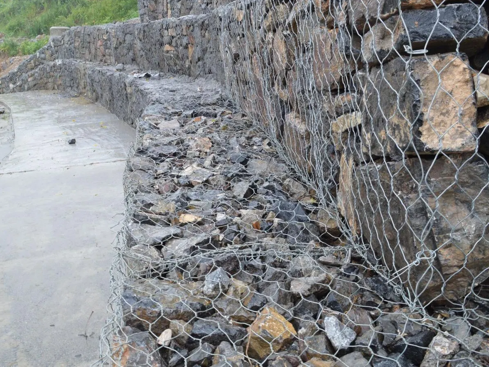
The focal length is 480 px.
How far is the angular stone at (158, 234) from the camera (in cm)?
215.2
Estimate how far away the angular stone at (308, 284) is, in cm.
164.1
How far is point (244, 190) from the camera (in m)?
2.60
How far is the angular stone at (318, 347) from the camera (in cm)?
139.2
